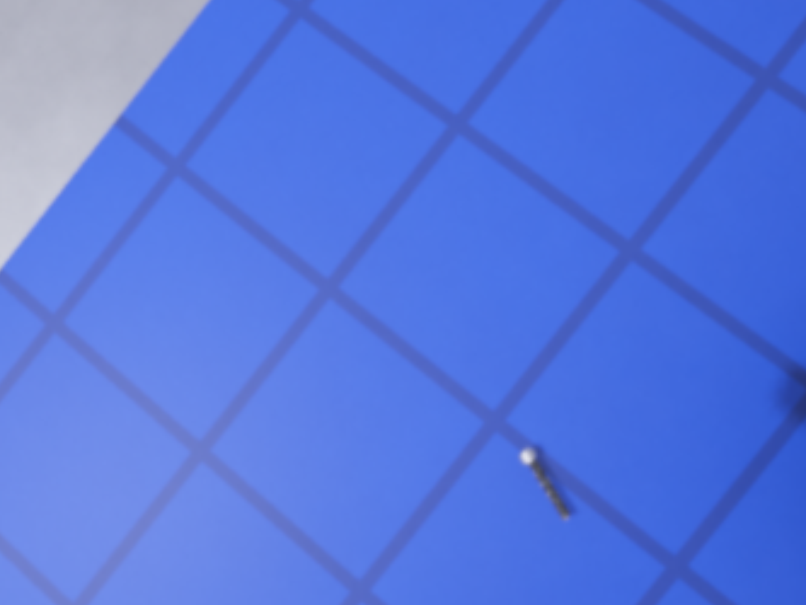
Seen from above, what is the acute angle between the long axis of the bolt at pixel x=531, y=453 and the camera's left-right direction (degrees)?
58
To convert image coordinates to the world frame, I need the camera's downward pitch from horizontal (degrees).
82
